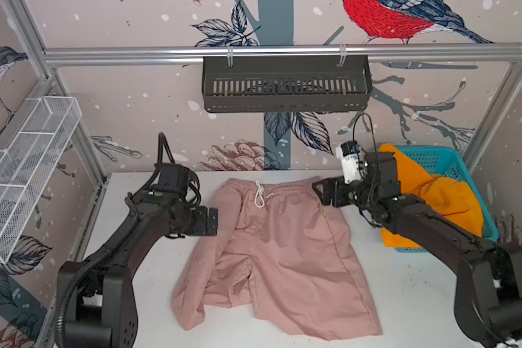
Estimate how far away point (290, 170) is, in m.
1.258
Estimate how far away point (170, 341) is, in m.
0.892
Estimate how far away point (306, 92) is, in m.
1.068
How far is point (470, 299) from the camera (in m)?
0.525
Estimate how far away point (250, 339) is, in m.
0.884
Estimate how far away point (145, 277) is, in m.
0.989
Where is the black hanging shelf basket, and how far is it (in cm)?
(340, 83), 95.5 cm
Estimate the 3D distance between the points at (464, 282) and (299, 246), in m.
0.519
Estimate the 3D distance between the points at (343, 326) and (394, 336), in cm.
12.0
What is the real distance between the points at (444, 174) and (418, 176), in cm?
8.1
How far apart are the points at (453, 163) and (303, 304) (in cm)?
64.1
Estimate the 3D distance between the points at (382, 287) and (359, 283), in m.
0.063
